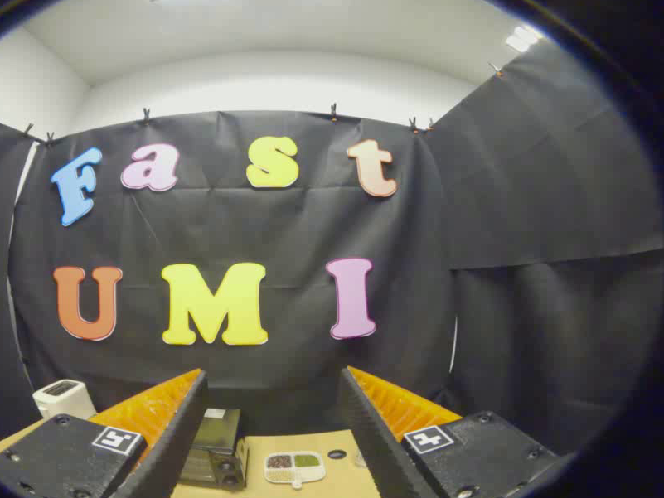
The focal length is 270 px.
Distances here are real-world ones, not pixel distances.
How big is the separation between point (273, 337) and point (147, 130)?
1.061m

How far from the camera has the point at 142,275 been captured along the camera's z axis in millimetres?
714

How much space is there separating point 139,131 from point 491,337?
5.296 feet

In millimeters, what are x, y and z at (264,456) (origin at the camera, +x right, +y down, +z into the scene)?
(-149, 675, 510)

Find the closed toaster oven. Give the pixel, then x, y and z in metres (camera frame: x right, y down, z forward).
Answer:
(217, 452), at (-0.196, 0.461, 0.333)

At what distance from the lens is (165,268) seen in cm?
74.8

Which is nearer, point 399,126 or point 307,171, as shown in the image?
point 307,171

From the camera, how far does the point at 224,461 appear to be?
316mm

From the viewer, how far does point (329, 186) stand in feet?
3.089

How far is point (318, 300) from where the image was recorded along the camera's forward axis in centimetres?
85.2

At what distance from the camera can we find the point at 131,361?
2.040 ft

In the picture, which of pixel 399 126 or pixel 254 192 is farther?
pixel 399 126

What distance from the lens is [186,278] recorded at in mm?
766

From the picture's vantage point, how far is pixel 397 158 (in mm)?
1027

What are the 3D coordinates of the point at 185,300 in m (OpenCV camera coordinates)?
(-0.465, 0.187, 0.747)

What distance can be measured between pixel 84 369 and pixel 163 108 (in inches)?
50.60

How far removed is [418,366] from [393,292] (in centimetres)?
33.7

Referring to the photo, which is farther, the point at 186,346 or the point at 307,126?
the point at 307,126
